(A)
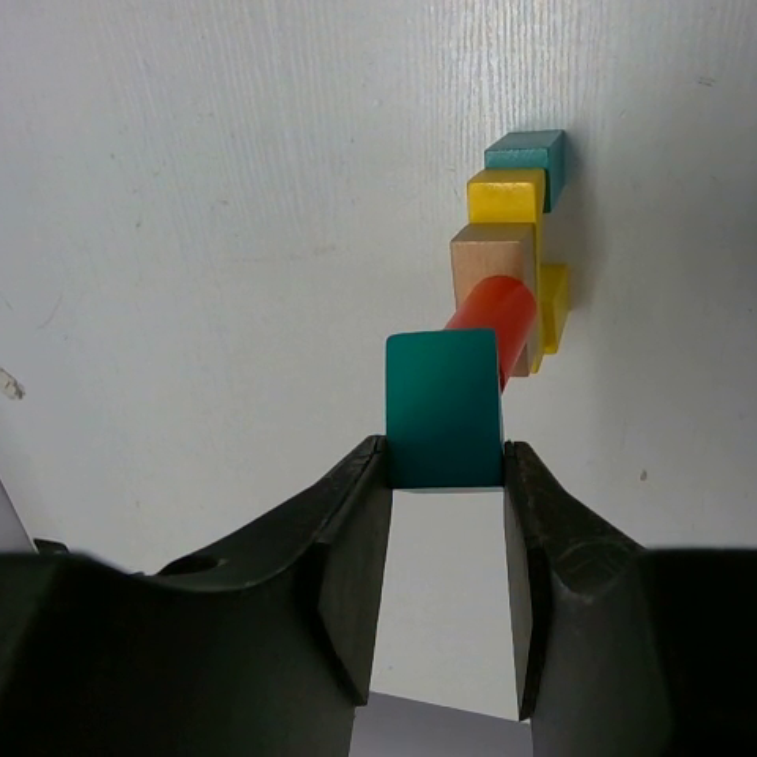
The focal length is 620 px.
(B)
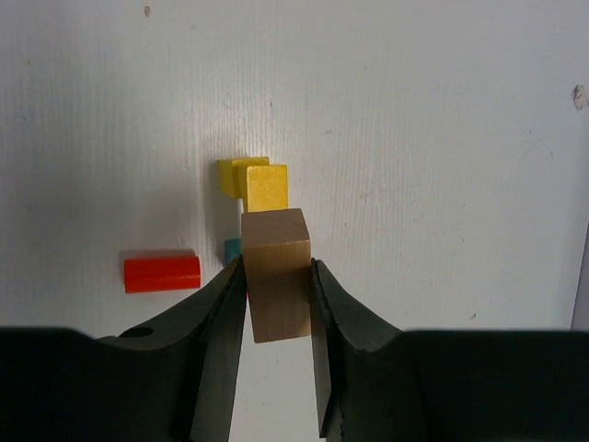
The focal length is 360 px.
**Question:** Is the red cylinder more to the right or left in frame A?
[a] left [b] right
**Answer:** [b]

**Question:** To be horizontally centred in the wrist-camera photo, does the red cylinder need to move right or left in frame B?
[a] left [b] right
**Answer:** [b]

